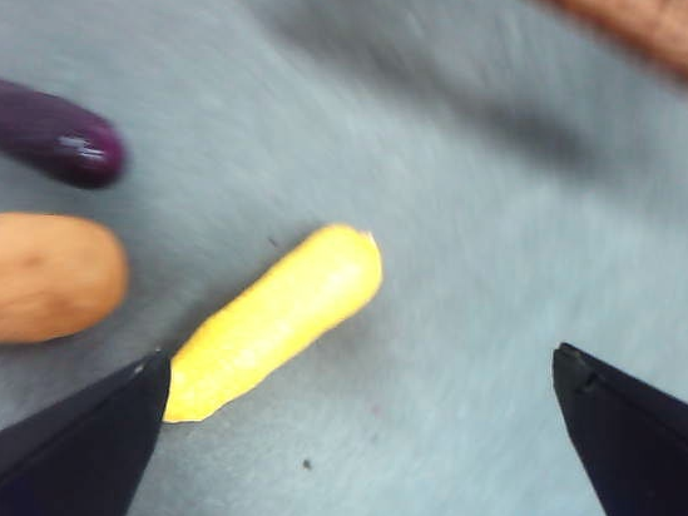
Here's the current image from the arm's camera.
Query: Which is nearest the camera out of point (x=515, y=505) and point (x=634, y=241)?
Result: point (x=515, y=505)
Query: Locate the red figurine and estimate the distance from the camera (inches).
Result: This photo doesn't show any red figurine.
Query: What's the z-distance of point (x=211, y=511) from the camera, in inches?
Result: about 10.9 inches
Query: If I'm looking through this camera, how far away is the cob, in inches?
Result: about 10.8 inches
